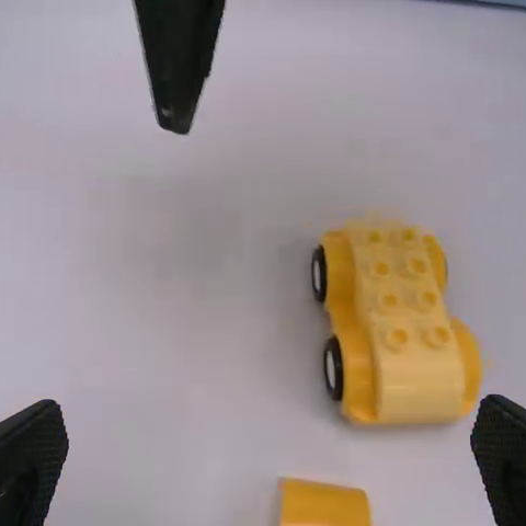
### I'm aiming for the small block seen at (323, 505): left or right from here?
right

### Determine the vertical component, in the gripper camera image, of the small block seen at (323, 505)'s offset from the gripper's pointing line. Give it in cm. Number only. Positive means up.
-6.8

### Report the distance the small block seen at (323, 505) lies ahead of the fingertips along the gripper's heading. Give it in cm. Number only.
2.7

